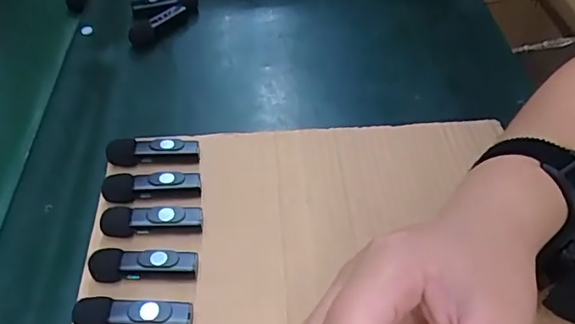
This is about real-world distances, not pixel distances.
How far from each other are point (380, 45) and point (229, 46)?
0.14 metres

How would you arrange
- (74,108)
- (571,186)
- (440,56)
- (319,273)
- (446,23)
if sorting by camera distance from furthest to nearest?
(446,23), (440,56), (74,108), (319,273), (571,186)

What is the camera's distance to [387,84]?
0.43 metres

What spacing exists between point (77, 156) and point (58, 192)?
0.03 m

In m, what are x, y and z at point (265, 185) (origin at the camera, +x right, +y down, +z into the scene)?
(-0.016, 0.017, 0.361)

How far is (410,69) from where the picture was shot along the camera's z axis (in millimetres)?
438

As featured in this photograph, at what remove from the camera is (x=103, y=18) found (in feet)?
1.62

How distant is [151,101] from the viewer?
40.8cm

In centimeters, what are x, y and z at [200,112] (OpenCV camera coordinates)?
(-6.9, -3.9, 40.1)

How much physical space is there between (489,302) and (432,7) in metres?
0.39

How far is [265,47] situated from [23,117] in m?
0.22

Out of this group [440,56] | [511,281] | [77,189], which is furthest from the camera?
[440,56]

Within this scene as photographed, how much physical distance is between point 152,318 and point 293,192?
129mm

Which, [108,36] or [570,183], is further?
[108,36]

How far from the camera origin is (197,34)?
0.48 metres

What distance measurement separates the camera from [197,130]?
388 millimetres

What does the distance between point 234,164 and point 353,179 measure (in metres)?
0.09

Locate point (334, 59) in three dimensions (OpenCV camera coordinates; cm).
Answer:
(4.2, -9.1, 44.9)

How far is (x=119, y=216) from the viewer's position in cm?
32.0

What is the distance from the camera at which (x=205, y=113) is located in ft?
1.31

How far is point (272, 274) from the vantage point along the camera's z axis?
0.32 m

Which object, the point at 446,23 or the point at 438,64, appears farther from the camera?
the point at 446,23
